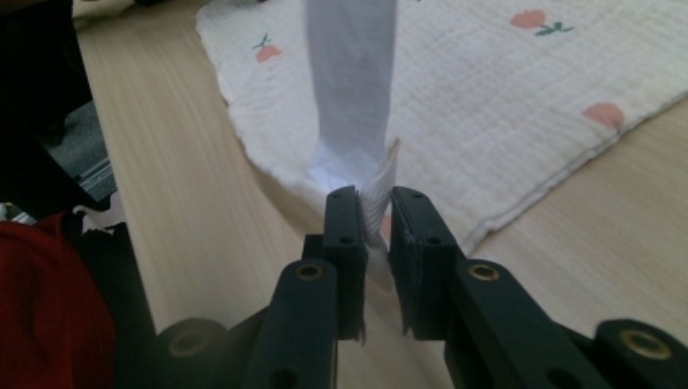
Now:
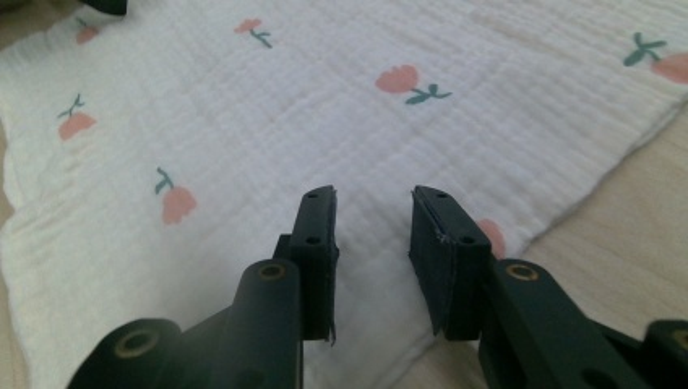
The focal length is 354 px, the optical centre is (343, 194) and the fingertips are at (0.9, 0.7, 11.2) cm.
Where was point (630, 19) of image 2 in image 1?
out of view
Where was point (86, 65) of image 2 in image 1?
[267, 16]
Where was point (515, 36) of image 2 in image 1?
out of view
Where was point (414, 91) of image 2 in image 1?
[542, 27]
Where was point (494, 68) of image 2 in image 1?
[611, 10]
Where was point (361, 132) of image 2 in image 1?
[498, 54]
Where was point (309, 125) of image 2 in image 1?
[457, 49]
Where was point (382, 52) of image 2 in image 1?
[514, 2]
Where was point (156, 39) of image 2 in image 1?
out of view
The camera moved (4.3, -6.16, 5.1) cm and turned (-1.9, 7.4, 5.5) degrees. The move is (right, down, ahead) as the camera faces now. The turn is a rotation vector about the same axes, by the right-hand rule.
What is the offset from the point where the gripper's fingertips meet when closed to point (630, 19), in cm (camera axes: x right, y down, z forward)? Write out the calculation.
Match in image 1: out of view, so can't triangulate
Depth ≈ 14.0 cm
Right of the camera ≈ 11.5 cm
Down from the camera ≈ -7.0 cm
From the fingertips = (right, down, depth) - fingertips = (11.5, -7.0, 14.0) - (0.9, 0.7, 11.2) = (10.6, -7.7, 2.8) cm
Is that point where the fingertips would close? no
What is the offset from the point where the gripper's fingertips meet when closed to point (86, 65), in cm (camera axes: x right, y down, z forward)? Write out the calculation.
Match in image 1: (267, 16)
Lens distortion: small
With the camera's turn undone = (267, 16) rotated by (1.9, -7.4, -5.5) degrees = (197, 4)
Disparity in x = 197 - 86 = 111 px
Pixels from centre = 197 - 343 = -146 px
Depth = (focal length * move right - pixels from centre * move ahead) / disparity = (354 * 4.3 - (-146) * 5.1) / 111 = (1522.2 - (-744.6)) / 111 = 2266.8 / 111 = 20.4 cm
Right of the camera ≈ -15.0 cm
Down from the camera ≈ -7.5 cm
From the fingertips = (right, down, depth) - fingertips = (-15.0, -7.5, 20.4) - (0.9, 0.7, 11.2) = (-15.9, -8.2, 9.2) cm
Is that point where the fingertips would close? no
